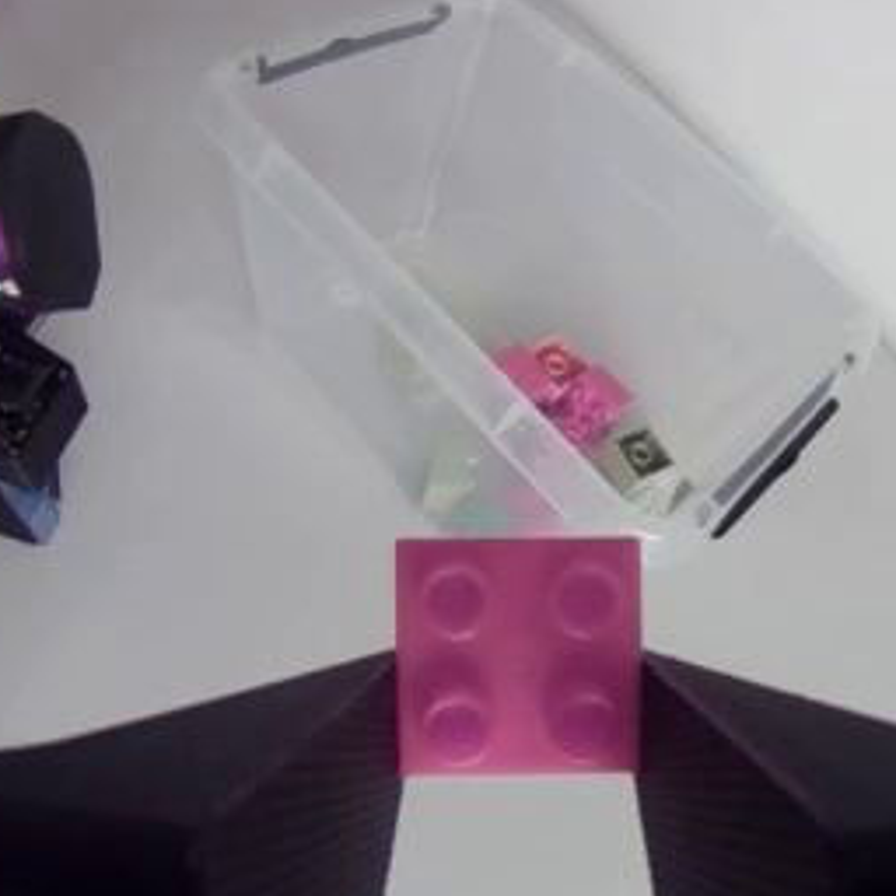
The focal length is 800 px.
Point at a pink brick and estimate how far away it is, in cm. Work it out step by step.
Pixel: (519, 656)
Endpoints: (397, 659), (638, 659)
Apparent size = 638 - 397 = 241 px
Actual size ~ 3.0 cm
Distance from the camera = focal length * actual size / apparent size = 800 * 3.0 / 241 = 10.0 cm
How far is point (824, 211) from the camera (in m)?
0.616
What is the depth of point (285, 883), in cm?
5.5
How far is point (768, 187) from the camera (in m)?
0.652
